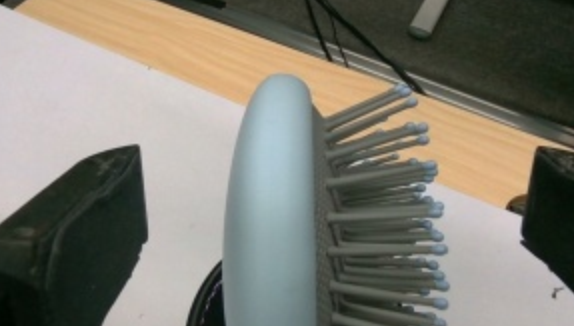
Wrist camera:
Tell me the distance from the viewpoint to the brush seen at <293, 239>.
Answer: About 7.4 cm
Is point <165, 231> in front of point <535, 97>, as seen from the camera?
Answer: Yes
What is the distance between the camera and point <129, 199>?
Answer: About 8.3 cm
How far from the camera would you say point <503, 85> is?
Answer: About 124.7 cm
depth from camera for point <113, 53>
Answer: About 39.9 cm
